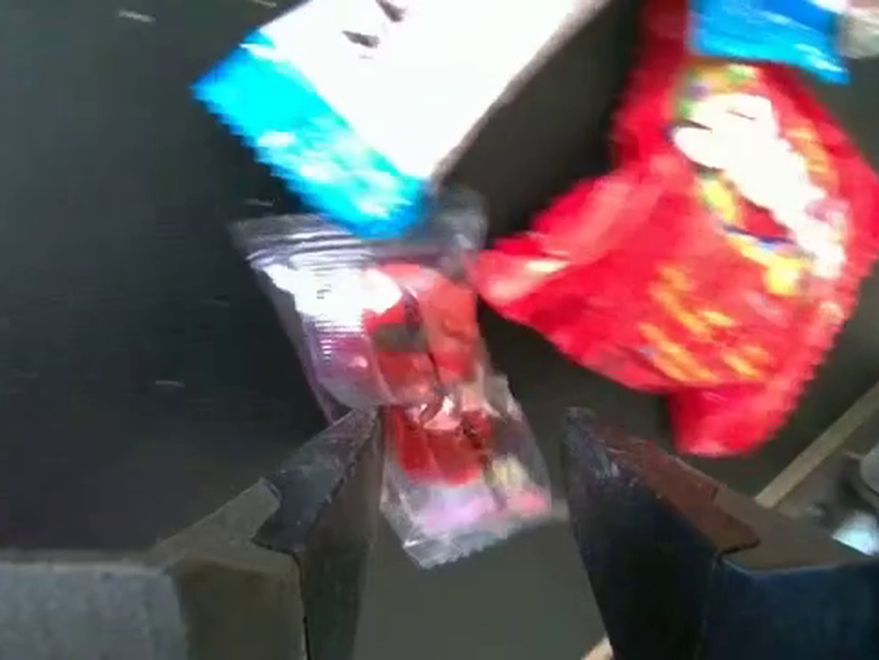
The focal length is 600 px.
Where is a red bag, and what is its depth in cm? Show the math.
Position in the image: (731, 239)
Edge pixels: (600, 373), (807, 90)
Apparent span = sqrt((807 - 600)^2 + (373 - 90)^2) = 351 px
True span ≈ 5.9 cm
Distance = focal length * true span / apparent span = 600 * 5.9 / 351 = 10.1 cm
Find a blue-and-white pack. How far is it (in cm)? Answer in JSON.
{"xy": [358, 101], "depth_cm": 8.1}
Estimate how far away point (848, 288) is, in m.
0.116
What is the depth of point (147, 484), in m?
0.103
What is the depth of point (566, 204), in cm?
9.5
